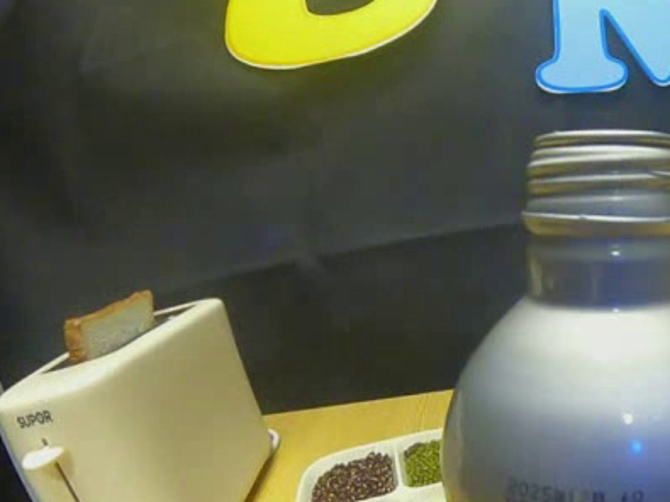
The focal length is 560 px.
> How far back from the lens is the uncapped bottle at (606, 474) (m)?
0.065 m
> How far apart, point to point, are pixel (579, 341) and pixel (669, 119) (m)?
0.598 m
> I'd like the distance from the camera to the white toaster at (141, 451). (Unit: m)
0.286 m
